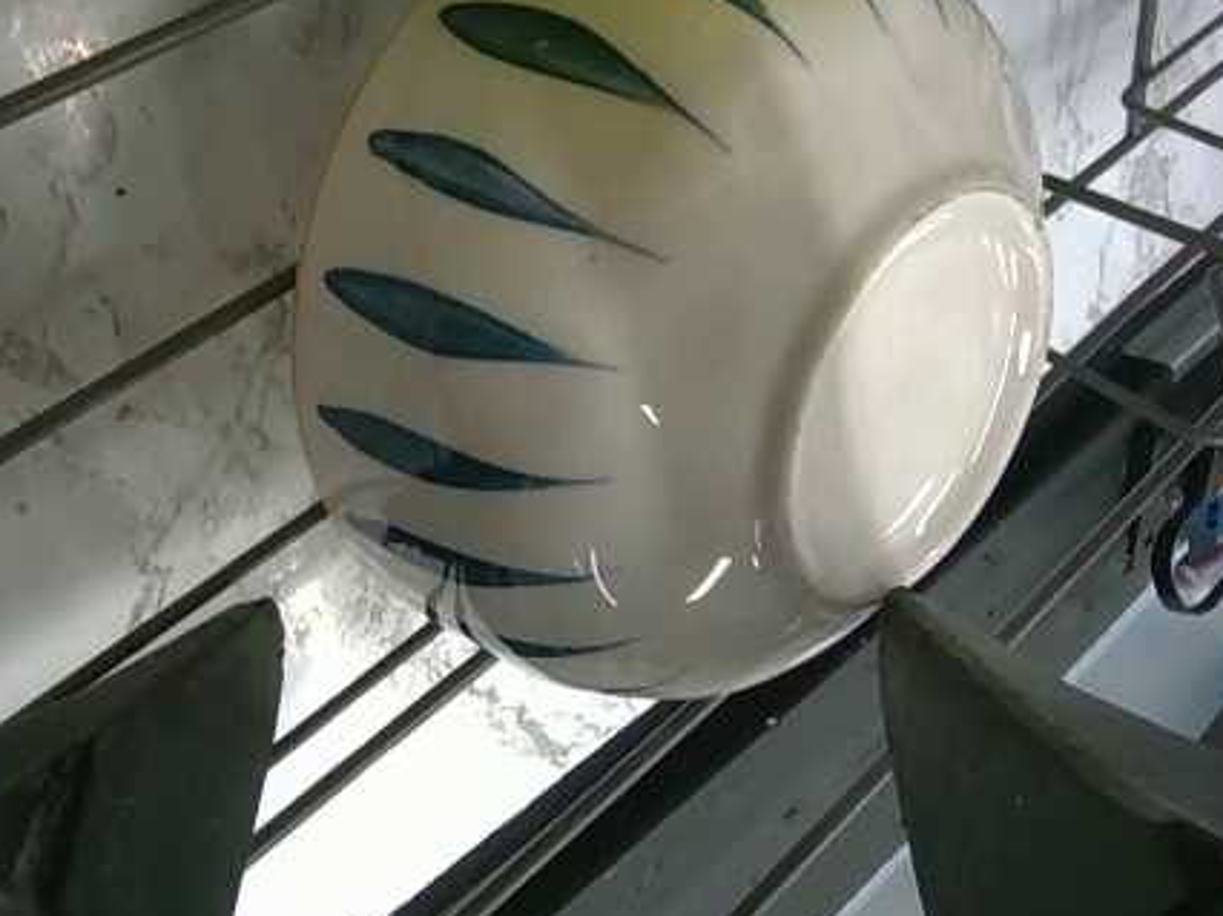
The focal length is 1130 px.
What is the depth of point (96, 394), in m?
0.146
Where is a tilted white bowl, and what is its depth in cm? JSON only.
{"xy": [630, 274], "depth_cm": 11.2}
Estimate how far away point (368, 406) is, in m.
0.126
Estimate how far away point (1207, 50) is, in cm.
32.2
